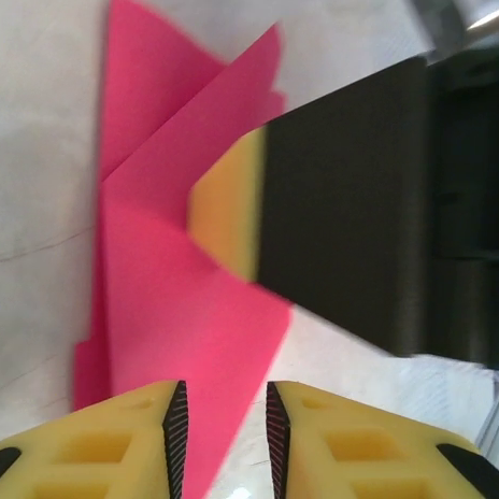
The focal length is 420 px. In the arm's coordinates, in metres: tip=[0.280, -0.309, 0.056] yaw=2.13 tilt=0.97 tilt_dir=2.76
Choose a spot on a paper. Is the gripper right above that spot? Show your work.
Paper: at (170, 307)
Where the gripper would land: (117, 373)
Offset right in the picture: about 0.018 m
Offset up in the picture: about 0.018 m
Picture right, in the arm's axes = (cos(yaw), sin(yaw)) = (cos(2.13), sin(2.13)) = (-0.531, 0.848)
Picture up, in the arm's axes = (-sin(yaw), cos(yaw)) = (-0.848, -0.531)
Move = offset right * picture right + offset up * picture up = 0.018 * (-0.531, 0.848) + 0.018 * (-0.848, -0.531) = (-0.025, 0.006) m
New position = tip + move = (0.280, -0.309) + (-0.025, 0.006) = (0.255, -0.303) m
Distance to move = sqrt((-0.025)^2 + 0.006^2) = 0.026 m
Lined up (within 0.02 m)? 0.026 >= 0.02, so no
